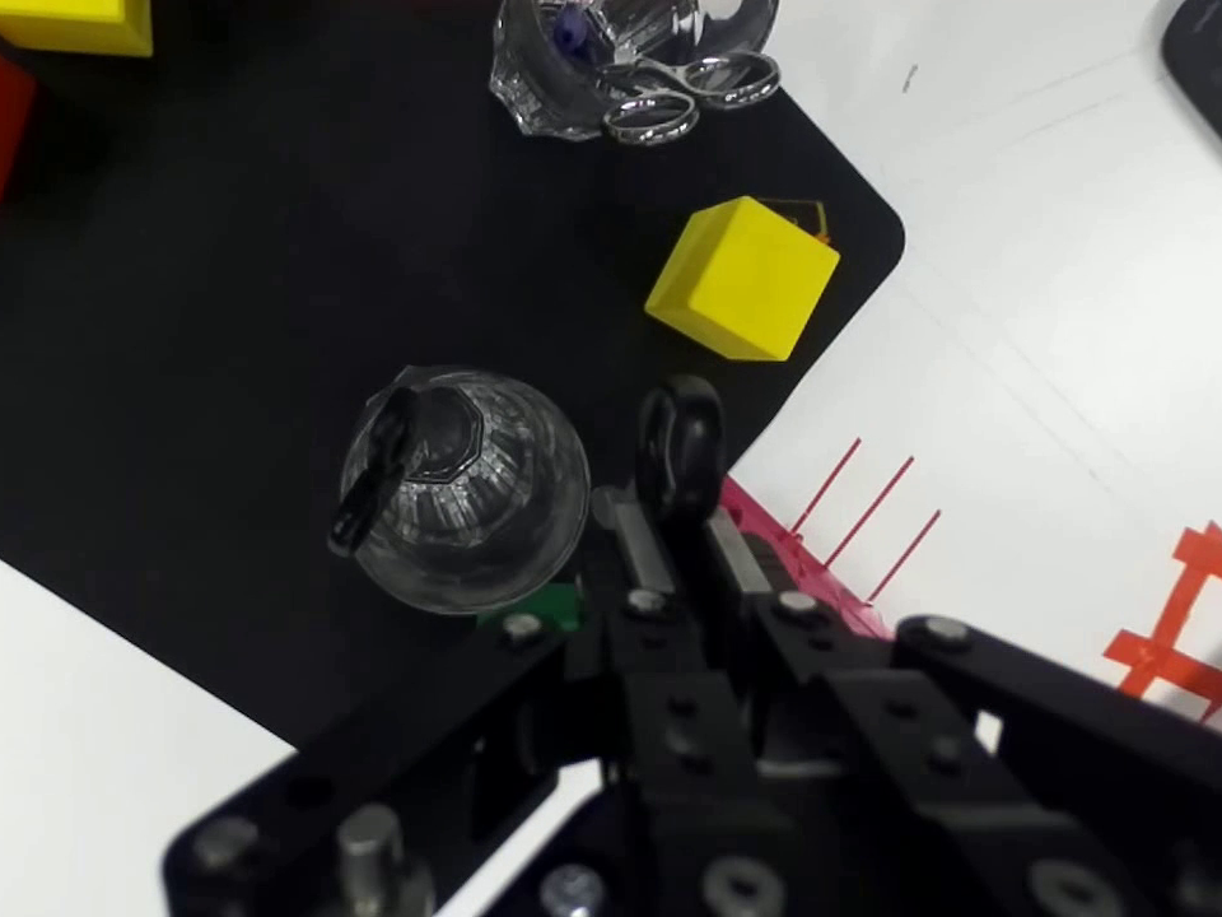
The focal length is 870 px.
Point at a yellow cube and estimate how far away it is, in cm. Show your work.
Position in the image: (747, 271)
Edge pixels: (677, 245), (810, 315)
Size in the image = √((810 - 677)² + (315 - 245)²) = 150 px
Actual size ≈ 6.3 cm
Depth = focal length · actual size / size in the image = 870 · 6.3 / 150 = 36.5 cm
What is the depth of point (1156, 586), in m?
0.482
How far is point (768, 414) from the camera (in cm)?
41.6
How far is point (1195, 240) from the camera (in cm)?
44.3
